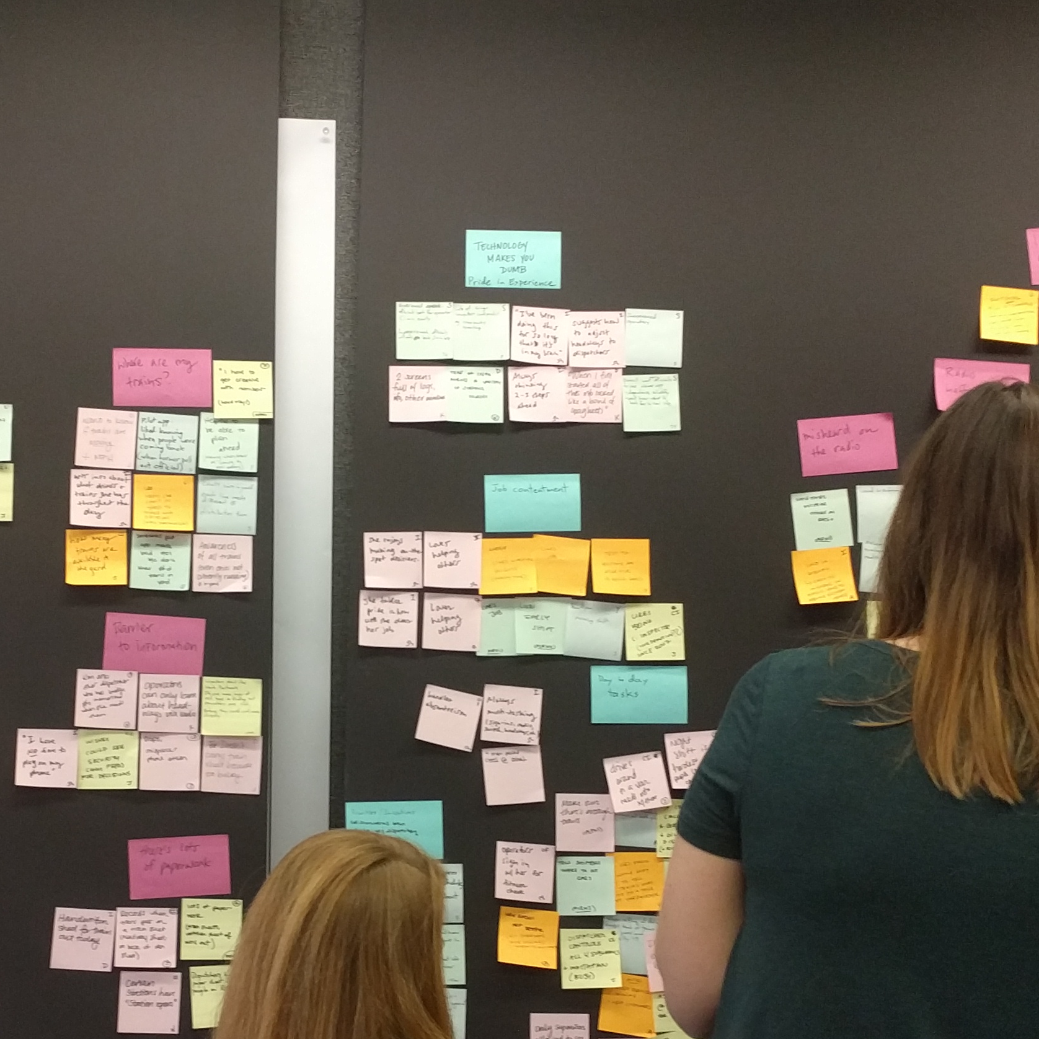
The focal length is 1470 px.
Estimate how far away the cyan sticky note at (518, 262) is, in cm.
205.9
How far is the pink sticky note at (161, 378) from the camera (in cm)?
203.3
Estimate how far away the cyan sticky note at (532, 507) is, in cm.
204.5
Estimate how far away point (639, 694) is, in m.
2.049
